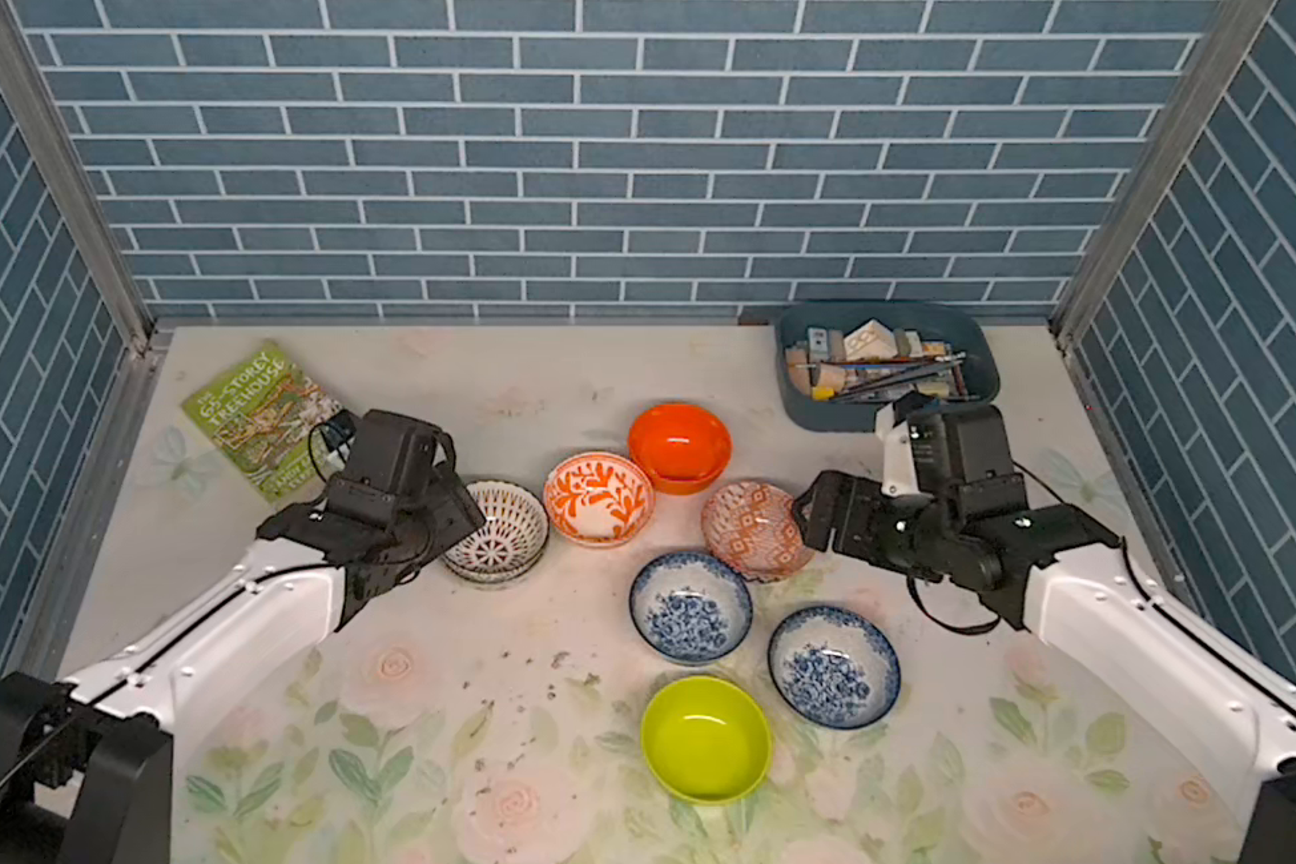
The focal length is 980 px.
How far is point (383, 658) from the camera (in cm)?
94.5
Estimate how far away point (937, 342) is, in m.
1.192
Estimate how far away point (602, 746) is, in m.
0.893
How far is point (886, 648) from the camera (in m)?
0.900
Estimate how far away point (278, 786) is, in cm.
86.8
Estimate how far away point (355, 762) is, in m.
0.884
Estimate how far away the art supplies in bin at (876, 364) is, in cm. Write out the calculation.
Endpoints: (785, 364), (966, 364)
Real span ≈ 21.8 cm
Apparent span = 966 - 785 = 181 px
Distance = focal length × real span / apparent span = 980 × 21.8 / 181 = 118.0 cm
